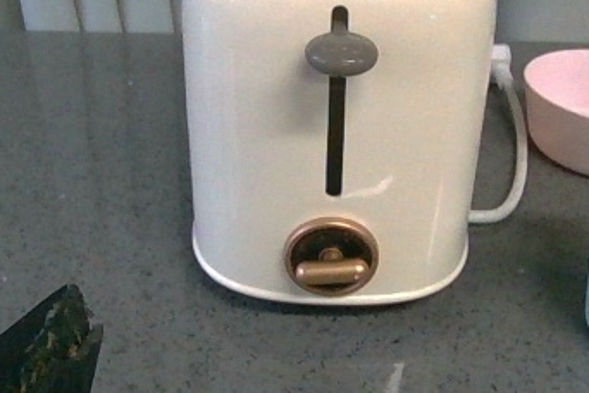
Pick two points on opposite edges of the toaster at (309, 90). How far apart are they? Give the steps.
Actual size ≈ 11.7 cm
Opposite edges: (186, 90), (486, 90)
Apparent size = 486 − 186 = 300 px
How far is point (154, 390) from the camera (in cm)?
27.5
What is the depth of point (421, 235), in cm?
28.5
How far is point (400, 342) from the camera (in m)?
0.300
